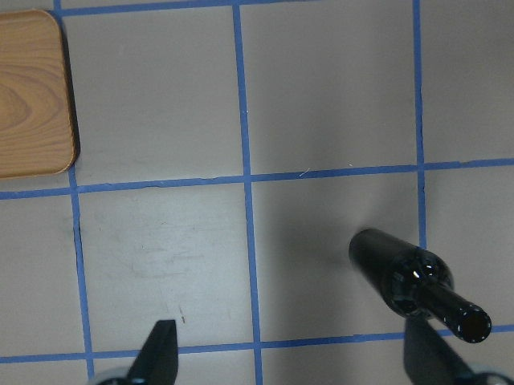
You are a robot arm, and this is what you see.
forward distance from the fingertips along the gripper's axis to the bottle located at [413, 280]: 185 mm
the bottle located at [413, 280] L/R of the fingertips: right
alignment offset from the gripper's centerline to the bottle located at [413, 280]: right: 132 mm, down: 44 mm
